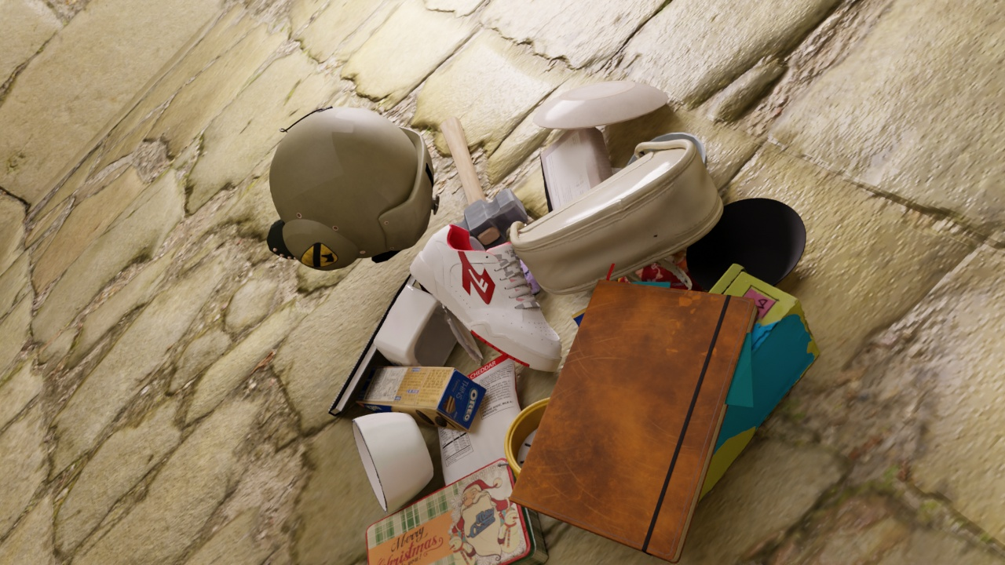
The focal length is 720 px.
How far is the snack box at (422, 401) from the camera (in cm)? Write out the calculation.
Opposite edges: (369, 380), (480, 407)
Actual size ≈ 14.1 cm
Apparent size = √((480 - 369)² + (407 - 380)²) = 114 px
Distance = focal length · actual size / apparent size = 720 · 14.1 / 114 = 89.1 cm
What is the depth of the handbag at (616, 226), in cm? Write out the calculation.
Opposite edges: (534, 278), (706, 168)
Actual size ≈ 23.2 cm
Apparent size = √((706 - 534)² + (278 - 168)²) = 204 px
Distance = focal length · actual size / apparent size = 720 · 23.2 / 204 = 81.9 cm
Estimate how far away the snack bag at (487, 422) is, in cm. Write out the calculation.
Opposite edges: (498, 357), (465, 476)
Actual size ≈ 14.9 cm
Apparent size = √((498 - 465)² + (476 - 357)²) = 123 px
Distance = focal length · actual size / apparent size = 720 · 14.9 / 123 = 87.2 cm
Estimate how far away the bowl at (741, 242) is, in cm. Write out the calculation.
Opposite edges: (686, 249), (804, 248)
Actual size ≈ 12.7 cm
Apparent size = √((804 - 686)² + (249 - 248)²) = 118 px
Distance = focal length · actual size / apparent size = 720 · 12.7 / 118 = 77.5 cm
